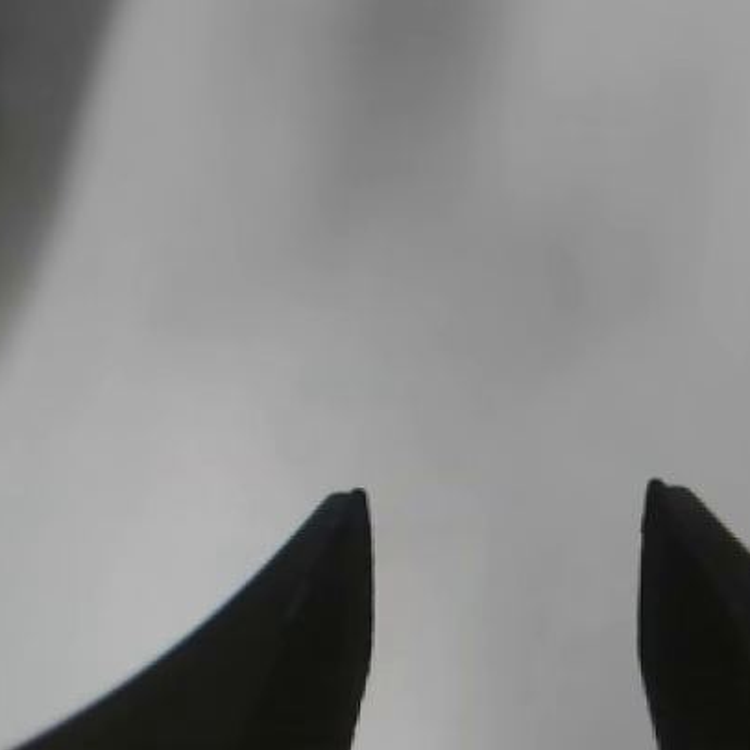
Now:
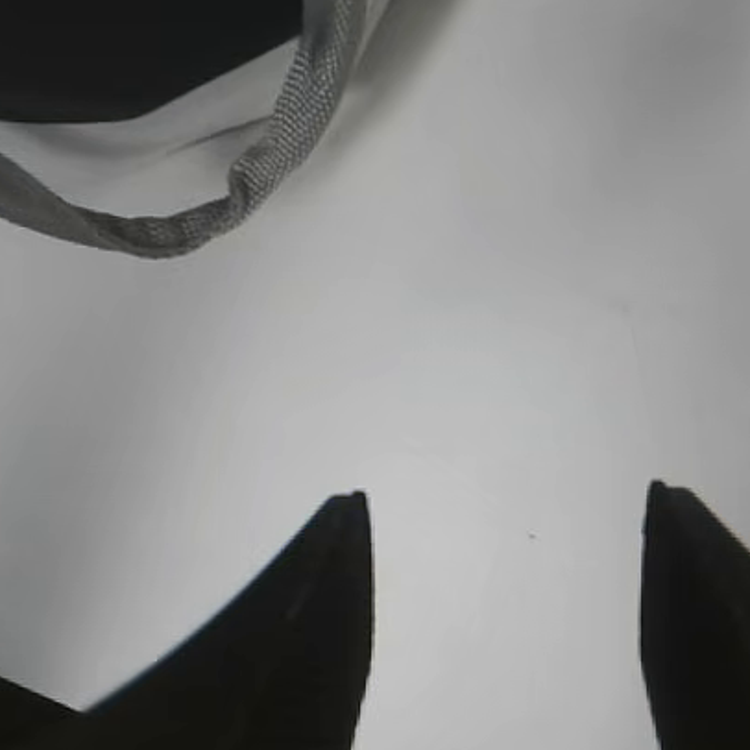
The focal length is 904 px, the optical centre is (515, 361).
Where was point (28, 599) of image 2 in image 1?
out of view
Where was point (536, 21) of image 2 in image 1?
[183, 197]
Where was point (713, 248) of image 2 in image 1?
[480, 436]
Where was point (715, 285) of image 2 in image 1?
[492, 480]
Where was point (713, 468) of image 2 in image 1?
[539, 703]
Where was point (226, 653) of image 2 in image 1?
on the gripper
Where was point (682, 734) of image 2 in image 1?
on the gripper
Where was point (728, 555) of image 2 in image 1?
on the gripper
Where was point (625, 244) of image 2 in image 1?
[368, 456]
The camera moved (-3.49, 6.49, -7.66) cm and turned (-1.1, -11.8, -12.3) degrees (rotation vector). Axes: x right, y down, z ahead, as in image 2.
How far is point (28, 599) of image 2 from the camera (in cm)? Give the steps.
Same point in image 1: out of view, so can't triangulate
Depth ≈ 36.5 cm
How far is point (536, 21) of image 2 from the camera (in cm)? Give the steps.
Same point in image 1: (183, 197)
Lens distortion: small
Without the rotation = (183, 197) rotated by (1.1, 11.8, 12.3) degrees = (421, 143)
Shift in y = 143 − 21 = 122 px
Pixels from centre = 143 − 361 = -218 px
Depth = (focal length × move down − pixels from centre × move ahead) / shift = (904 × 6.49 − (-218) × (-7.66)) / 122 = (5866.96 − 1669.88) / 122 = 4197.08 / 122 = 34.4 cm
